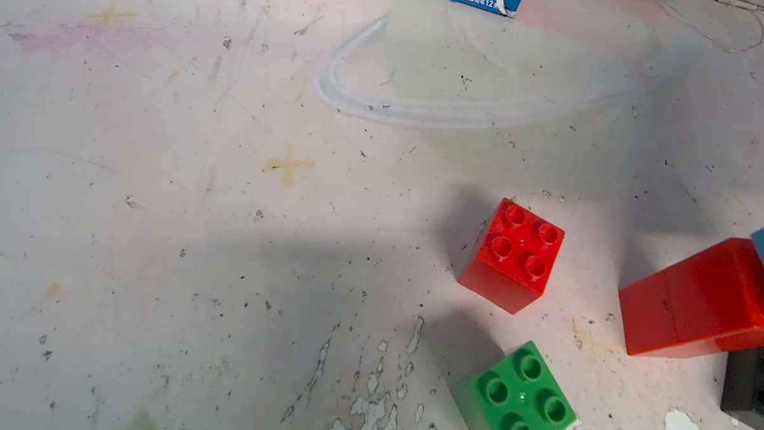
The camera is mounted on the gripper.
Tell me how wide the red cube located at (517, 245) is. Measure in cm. Looks like 3.3cm.
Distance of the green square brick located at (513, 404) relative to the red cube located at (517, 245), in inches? Somewhere around 2.4in.
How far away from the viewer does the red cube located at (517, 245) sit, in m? Roughly 0.189m from the viewpoint.
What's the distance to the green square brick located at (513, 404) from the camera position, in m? Depth: 0.163m.
